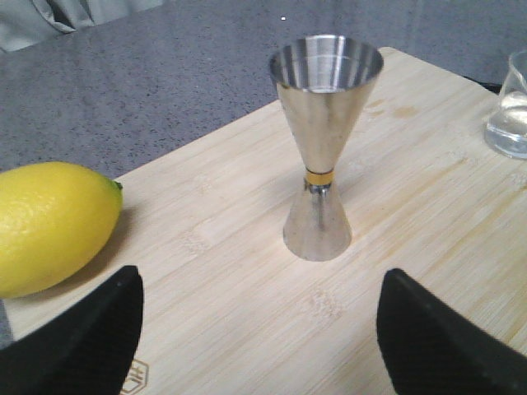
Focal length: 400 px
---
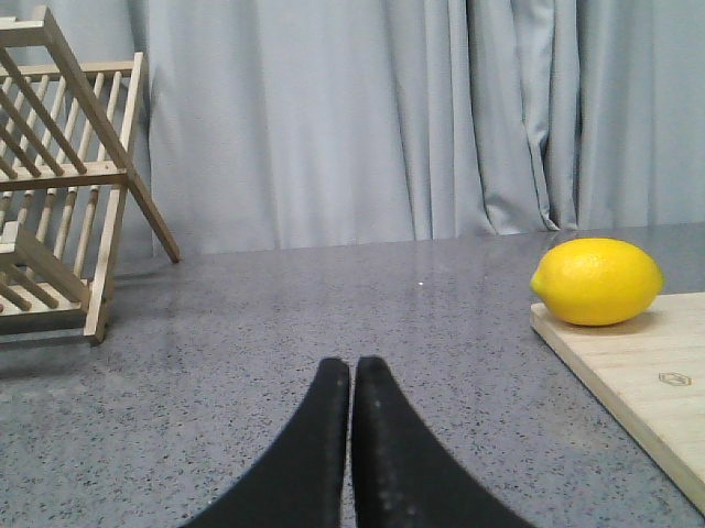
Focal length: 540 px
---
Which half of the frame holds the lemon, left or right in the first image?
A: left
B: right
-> A
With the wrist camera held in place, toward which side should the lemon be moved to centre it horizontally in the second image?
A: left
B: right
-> A
